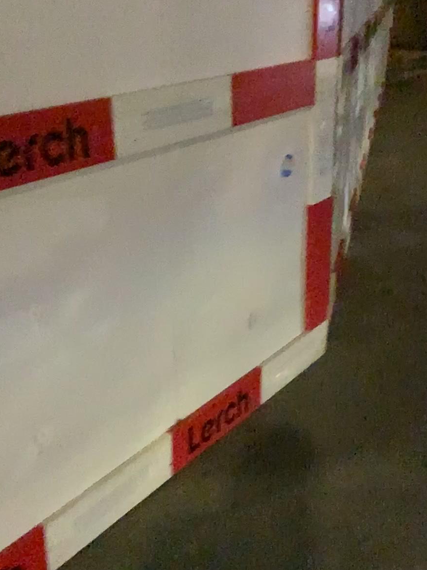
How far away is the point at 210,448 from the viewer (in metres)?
1.30

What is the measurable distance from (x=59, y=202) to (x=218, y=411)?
0.69m

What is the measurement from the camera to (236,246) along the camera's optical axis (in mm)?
1297

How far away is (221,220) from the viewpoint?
4.29 ft

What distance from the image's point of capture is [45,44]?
165cm

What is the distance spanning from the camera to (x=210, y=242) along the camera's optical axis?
1.30 m

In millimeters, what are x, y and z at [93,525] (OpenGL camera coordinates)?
(-193, -386, -1257)

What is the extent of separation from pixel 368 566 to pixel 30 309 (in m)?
0.91

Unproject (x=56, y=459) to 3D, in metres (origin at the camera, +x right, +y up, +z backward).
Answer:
(-0.25, -0.28, -1.25)

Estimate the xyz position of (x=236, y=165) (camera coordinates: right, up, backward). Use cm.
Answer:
(4, 21, -133)

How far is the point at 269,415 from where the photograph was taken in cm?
132

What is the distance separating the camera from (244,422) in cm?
131

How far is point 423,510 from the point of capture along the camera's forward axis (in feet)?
5.30

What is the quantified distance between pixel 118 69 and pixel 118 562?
904 mm

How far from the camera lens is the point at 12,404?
124cm
